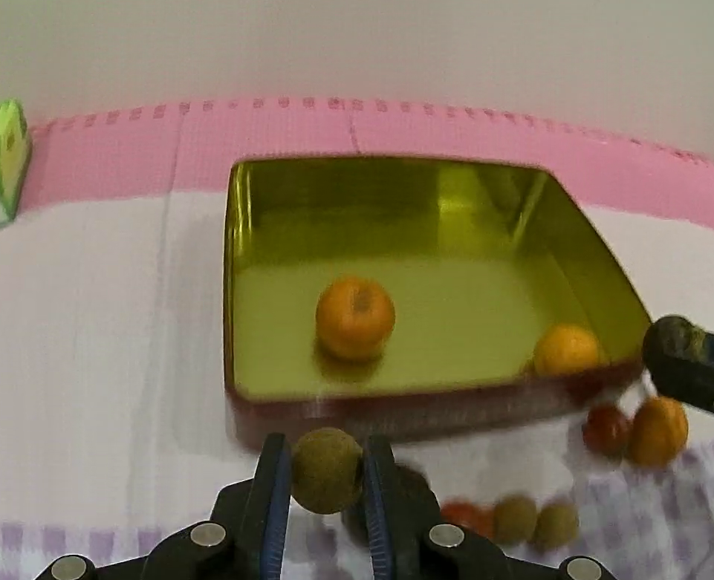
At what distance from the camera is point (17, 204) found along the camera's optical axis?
0.950 feet

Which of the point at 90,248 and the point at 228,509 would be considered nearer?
the point at 228,509

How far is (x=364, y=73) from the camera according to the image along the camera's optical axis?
0.424 meters

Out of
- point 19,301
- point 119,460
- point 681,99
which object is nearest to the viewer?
point 119,460

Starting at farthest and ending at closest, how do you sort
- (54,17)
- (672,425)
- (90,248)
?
(54,17) > (90,248) > (672,425)

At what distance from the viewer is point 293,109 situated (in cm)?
41.4

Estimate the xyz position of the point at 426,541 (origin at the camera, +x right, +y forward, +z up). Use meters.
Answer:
(0.014, 0.076, -0.047)

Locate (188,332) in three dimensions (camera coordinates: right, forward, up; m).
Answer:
(-0.091, 0.234, -0.022)

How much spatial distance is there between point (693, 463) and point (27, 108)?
64.1cm

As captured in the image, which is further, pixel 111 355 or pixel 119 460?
pixel 111 355

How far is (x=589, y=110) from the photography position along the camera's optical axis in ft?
1.572

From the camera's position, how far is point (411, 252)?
29.9 cm

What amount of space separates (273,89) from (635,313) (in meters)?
0.373

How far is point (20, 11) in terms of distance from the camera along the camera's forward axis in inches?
11.33

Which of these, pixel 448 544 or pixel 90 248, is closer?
pixel 448 544

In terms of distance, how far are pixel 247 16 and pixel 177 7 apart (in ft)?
0.219

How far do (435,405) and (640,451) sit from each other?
5.41 inches

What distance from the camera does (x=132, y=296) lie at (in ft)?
0.808

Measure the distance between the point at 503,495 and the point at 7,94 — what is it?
54.8 cm

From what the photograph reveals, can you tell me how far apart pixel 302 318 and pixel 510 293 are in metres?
0.135

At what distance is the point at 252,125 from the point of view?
0.388 m

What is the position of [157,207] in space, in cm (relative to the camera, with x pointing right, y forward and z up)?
(-14.0, 30.1, 6.1)

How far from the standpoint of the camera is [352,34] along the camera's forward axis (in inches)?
15.49
